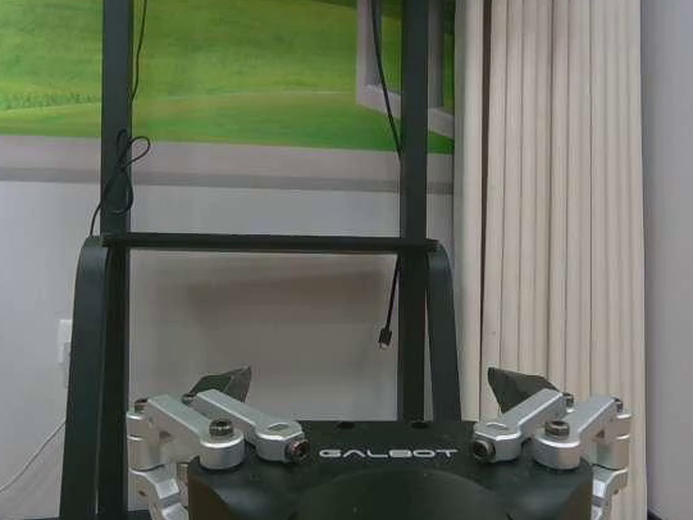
From the viewpoint of this photo, pixel 656,16 is 959 mm away.
The z-distance from the camera to pixel 577,186 is 939 mm.
Pixel 506,167 lies at roughly 919 mm from the camera.
Pixel 446,109 sits 1040 mm from the camera.
